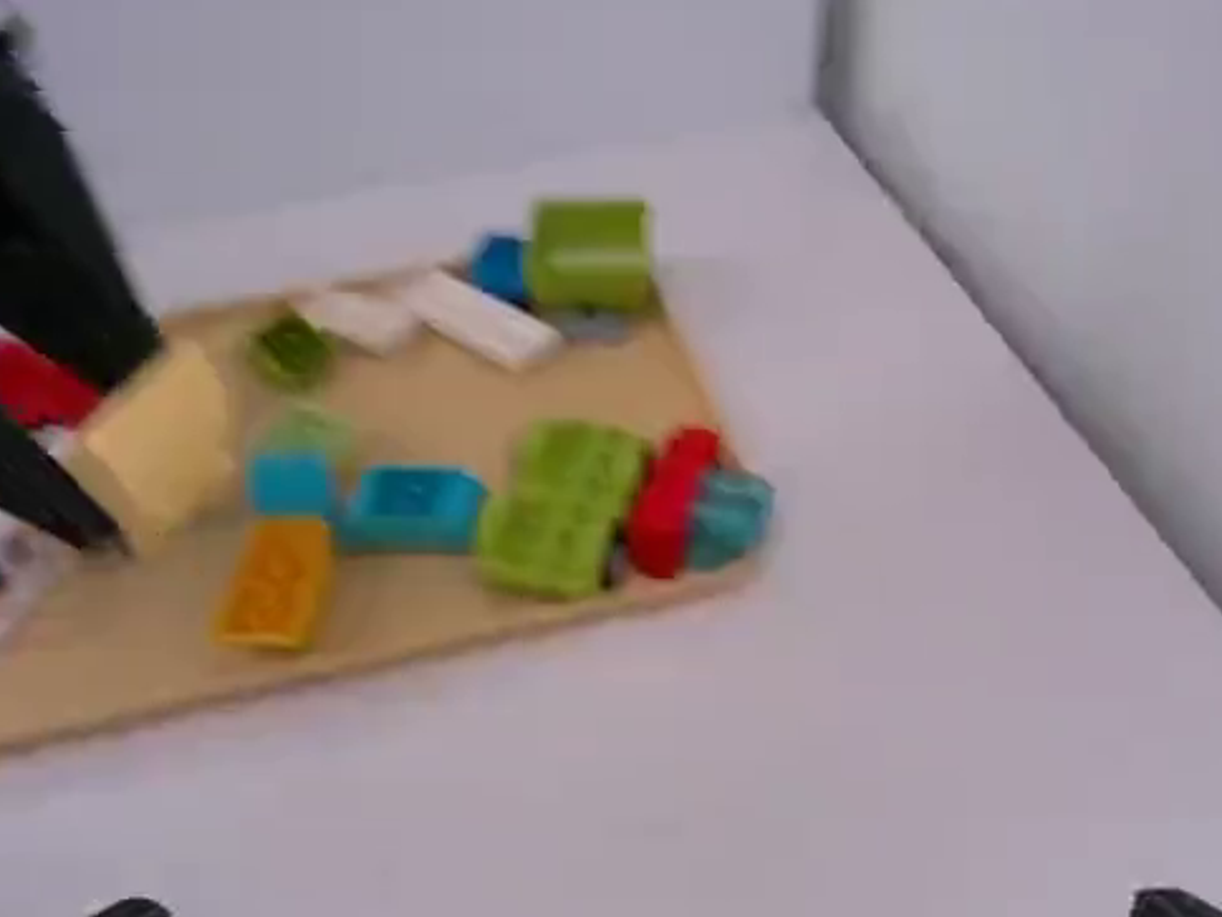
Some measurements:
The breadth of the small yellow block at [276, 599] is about 3.7 centimetres.
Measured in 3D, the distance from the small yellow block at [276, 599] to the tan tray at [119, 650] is 7.4 centimetres.
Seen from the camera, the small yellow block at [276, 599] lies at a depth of 39.6 centimetres.
